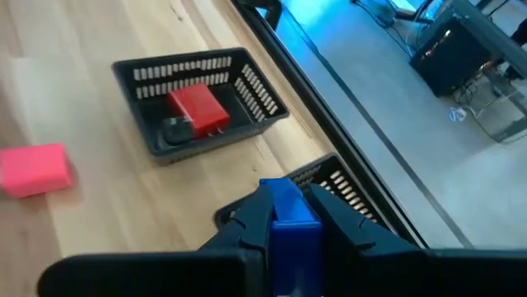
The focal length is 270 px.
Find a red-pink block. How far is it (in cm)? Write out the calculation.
Pixel: (35, 174)
Edges: (28, 146), (38, 193)
Size in the image = sqrt((38 - 28)^2 + (193 - 146)^2) = 48 px
True size: about 3.9 cm
Distance from the camera = focal length * true size / size in the image = 270 * 3.9 / 48 = 21.9 cm
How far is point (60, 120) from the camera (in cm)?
26.2
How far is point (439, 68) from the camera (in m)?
2.509
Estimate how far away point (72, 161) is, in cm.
24.7
